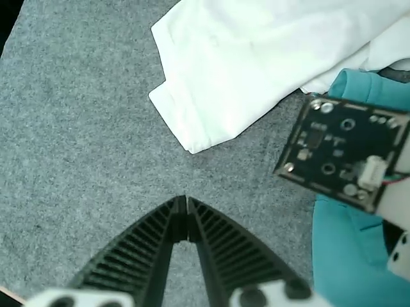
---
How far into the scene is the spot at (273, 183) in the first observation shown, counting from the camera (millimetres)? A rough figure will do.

274

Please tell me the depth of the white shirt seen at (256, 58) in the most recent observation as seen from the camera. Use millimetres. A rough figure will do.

270

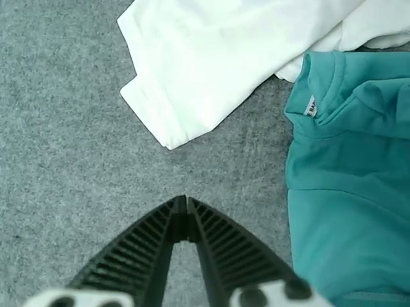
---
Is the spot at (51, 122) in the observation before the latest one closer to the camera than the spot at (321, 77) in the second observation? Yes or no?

no

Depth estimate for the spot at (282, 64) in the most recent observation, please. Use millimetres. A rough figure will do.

247

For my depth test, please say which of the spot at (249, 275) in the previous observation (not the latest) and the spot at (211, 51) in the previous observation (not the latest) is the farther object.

spot at (211, 51) in the previous observation (not the latest)

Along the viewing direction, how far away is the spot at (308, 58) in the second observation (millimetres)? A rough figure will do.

241

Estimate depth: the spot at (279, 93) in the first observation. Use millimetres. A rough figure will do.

266

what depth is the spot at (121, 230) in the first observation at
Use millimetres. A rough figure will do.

303

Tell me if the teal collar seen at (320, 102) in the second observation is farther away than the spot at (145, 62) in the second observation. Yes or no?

no

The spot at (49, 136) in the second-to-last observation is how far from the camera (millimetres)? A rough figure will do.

344

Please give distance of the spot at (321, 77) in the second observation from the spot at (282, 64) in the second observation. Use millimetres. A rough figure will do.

34

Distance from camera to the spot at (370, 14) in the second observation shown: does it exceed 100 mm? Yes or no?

yes

